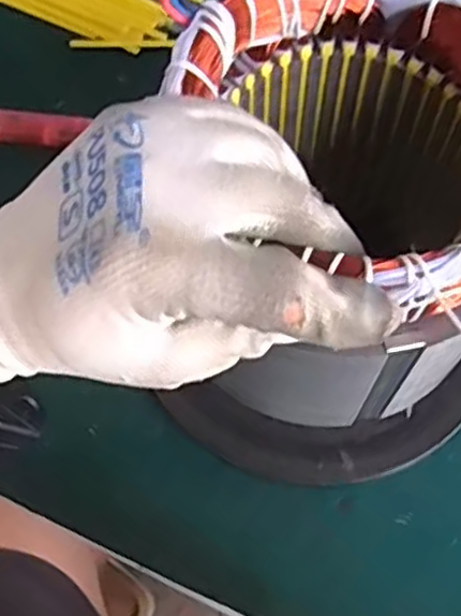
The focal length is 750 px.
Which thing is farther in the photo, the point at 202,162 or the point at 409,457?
the point at 409,457

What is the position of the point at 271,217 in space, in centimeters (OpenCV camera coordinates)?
(1.2, -2.6, 22.0)

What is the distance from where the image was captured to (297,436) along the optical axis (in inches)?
14.92

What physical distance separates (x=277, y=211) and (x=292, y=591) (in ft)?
0.71

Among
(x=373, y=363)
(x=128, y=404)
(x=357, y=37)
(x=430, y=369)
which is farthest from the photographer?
(x=128, y=404)

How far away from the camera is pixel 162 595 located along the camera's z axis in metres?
1.07

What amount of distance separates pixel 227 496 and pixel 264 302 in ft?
0.68

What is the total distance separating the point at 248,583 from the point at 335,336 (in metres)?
0.20

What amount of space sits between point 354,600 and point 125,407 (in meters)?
0.15

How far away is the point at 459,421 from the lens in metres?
0.38

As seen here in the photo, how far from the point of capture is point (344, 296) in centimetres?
21.0

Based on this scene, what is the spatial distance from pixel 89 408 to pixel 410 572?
0.599ft

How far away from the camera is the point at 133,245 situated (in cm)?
19.9

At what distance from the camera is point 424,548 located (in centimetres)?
36.5

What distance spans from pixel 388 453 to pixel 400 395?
42 millimetres

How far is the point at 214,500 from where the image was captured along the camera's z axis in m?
0.38

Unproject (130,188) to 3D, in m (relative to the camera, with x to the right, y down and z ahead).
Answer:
(-0.027, -0.033, 0.208)

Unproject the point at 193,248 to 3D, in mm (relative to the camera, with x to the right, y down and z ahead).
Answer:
(-10, -15, 197)

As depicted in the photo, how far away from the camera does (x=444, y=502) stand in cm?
37.0

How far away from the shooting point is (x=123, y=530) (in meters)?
0.38

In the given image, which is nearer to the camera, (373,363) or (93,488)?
(373,363)

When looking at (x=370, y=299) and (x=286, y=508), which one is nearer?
(x=370, y=299)

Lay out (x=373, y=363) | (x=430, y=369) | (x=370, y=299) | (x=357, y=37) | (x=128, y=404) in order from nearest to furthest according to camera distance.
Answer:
(x=370, y=299), (x=373, y=363), (x=357, y=37), (x=430, y=369), (x=128, y=404)
